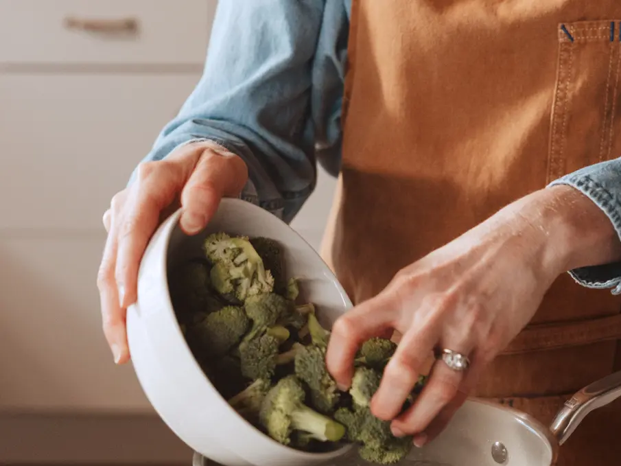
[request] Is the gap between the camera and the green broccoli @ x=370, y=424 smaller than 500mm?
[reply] nope
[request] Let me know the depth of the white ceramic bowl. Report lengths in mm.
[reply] 1010mm
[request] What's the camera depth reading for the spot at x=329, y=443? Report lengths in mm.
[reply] 1090mm
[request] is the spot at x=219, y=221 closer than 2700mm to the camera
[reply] yep
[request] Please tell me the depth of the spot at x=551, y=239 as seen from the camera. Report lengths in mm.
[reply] 1142mm
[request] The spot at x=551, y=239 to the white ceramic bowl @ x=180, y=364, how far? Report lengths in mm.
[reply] 261mm
